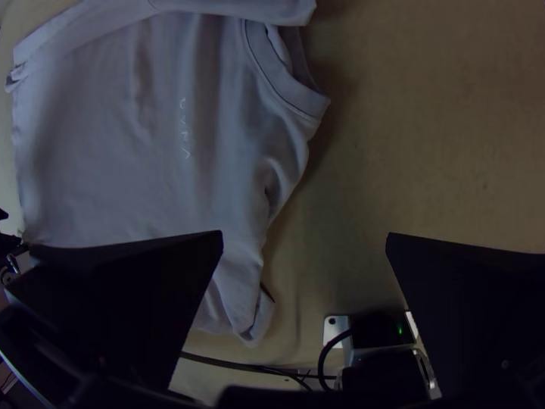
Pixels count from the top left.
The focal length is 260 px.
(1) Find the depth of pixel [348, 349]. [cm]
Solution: 23.4 centimetres
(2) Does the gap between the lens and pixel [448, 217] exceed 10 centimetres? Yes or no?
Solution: yes
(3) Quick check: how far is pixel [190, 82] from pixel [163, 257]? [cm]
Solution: 19.3 centimetres
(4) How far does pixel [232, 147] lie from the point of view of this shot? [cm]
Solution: 22.5 centimetres
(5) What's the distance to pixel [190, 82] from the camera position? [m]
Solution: 0.212 metres
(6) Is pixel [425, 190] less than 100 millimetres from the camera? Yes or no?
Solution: no
